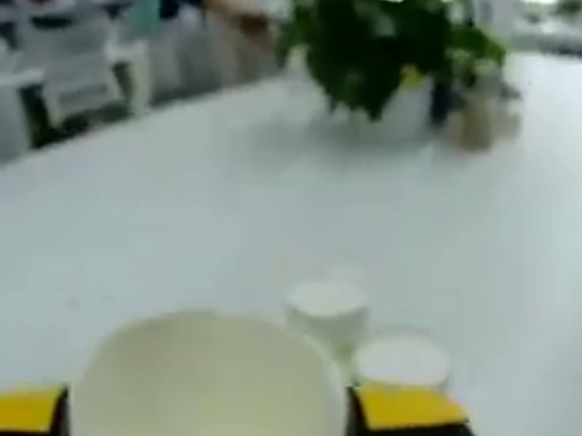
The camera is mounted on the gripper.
Tell me which of point [194, 304] and point [144, 82] is more distant from the lens. Point [144, 82]
Work out how far point [398, 158] is from the camera's viewpoint. Answer in cm. Roughly is fine. Write numbers in words. Seventy-five centimetres
Estimate the distance between the camera and point [533, 246]. Answer in cm. Roughly is fine. Write numbers in words. Forty-eight centimetres
Work out how far point [153, 171] is from the camera's viewpoint. Answer in cm. Roughly is fine. Write numbers in words. Seventy-six centimetres
Find the distance between point [315, 414] and the camera. Answer in cm. Roughly is fine. Write numbers in words. Eleven centimetres
How much distance separates the camera from point [5, 14] in cm? Roughly is fine. Write numbers in words. Three hundred eighty centimetres
So how far is point [533, 246] from point [153, 171] in cm? Roughly is fine. Write numbers in words. Fifty-eight centimetres
